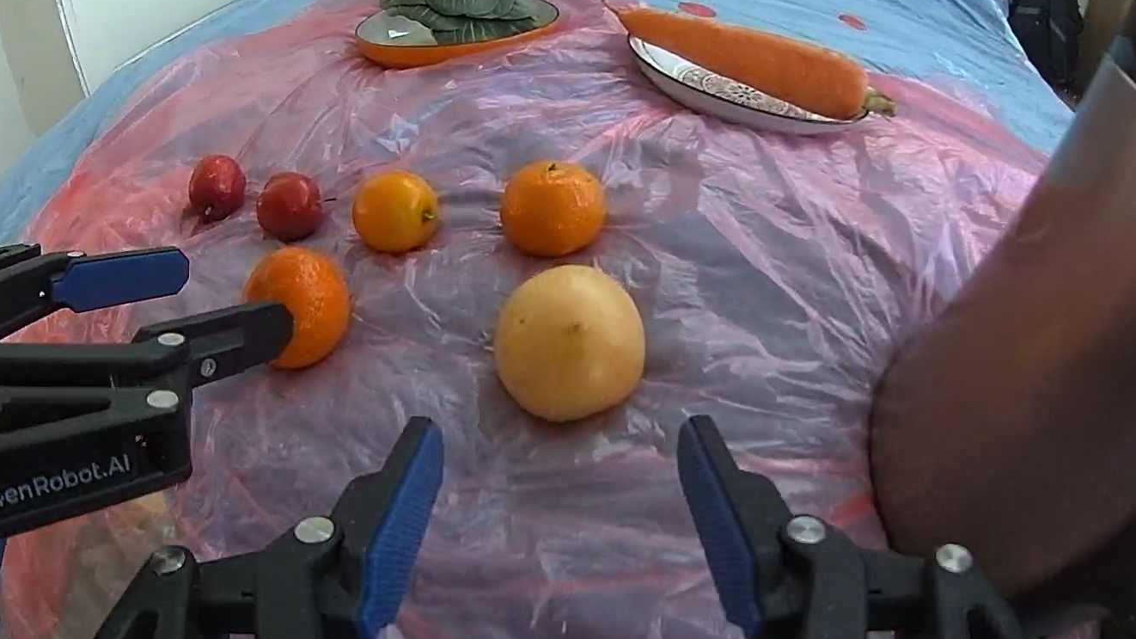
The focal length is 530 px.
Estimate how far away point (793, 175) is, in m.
0.249
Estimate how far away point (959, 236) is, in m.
0.219
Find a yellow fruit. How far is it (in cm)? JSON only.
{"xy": [567, 339], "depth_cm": 15.9}
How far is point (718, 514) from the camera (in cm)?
8.5
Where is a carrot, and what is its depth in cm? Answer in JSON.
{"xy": [806, 76], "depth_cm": 31.1}
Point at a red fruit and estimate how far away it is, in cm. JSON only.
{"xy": [219, 180], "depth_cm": 23.3}
